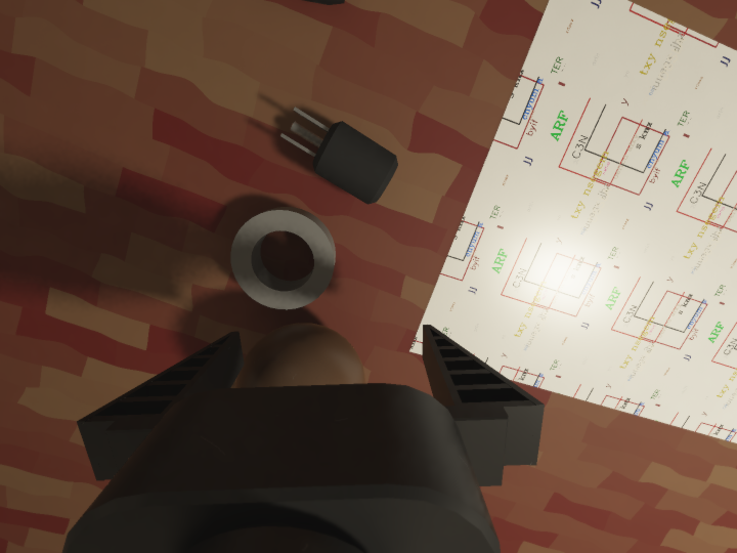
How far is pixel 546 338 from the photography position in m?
0.221

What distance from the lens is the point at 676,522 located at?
27.1cm

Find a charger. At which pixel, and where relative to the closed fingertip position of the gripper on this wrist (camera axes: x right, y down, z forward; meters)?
(348, 159), offset (0.008, -0.083, -0.003)

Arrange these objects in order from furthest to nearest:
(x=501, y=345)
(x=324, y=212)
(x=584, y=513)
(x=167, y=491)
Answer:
1. (x=584, y=513)
2. (x=501, y=345)
3. (x=324, y=212)
4. (x=167, y=491)

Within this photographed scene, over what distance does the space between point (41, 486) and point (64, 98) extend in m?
0.245

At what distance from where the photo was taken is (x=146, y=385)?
116 mm

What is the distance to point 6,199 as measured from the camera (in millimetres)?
183

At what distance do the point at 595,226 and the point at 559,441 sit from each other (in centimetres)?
15.0

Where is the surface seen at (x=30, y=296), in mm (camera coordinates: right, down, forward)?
(-191, 11, 197)

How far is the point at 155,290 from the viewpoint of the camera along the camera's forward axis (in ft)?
0.656

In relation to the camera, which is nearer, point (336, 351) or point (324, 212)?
point (336, 351)

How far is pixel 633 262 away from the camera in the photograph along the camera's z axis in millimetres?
209

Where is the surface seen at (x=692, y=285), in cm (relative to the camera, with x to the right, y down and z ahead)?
(19.9, 0.5, 21.5)

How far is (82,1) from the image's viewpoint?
161 mm

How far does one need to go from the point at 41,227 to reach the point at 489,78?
24.8 centimetres

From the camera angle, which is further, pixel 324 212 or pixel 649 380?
pixel 649 380

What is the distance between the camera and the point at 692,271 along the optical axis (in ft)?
0.699

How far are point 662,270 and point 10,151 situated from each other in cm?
36.5
